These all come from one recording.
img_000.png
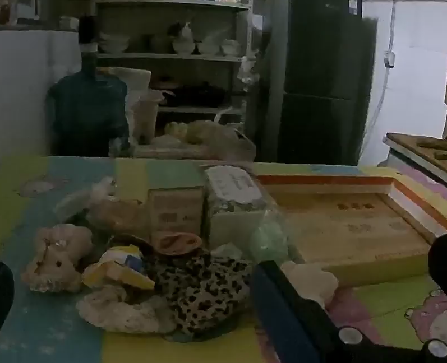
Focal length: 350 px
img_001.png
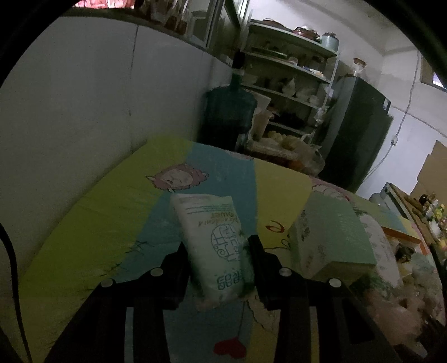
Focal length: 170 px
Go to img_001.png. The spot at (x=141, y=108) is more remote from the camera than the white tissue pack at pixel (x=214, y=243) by 212 mm.
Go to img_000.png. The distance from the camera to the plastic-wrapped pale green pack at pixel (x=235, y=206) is 383 mm.
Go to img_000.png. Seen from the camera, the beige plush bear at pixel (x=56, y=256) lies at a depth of 292 mm.
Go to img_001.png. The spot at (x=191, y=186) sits 247 mm from the camera.
